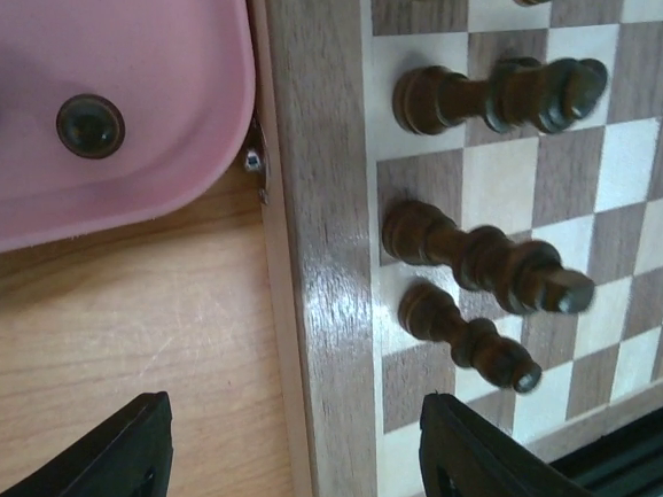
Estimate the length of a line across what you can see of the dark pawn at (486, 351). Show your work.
Real size ≈ 4.4 cm
Edge pixels: (402, 297), (537, 383)
Size in the image = √((537 − 402)² + (383 − 297)²) = 160 px
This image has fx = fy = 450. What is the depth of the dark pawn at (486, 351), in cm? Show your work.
Depth = focal length × real size / size in the image = 450 × 4.4 / 160 = 12.4 cm
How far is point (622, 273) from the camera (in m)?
0.18
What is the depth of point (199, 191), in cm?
11.5
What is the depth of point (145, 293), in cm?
13.2
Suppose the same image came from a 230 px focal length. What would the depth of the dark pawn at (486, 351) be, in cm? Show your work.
Depth = focal length × real size / size in the image = 230 × 4.4 / 160 = 6.3 cm
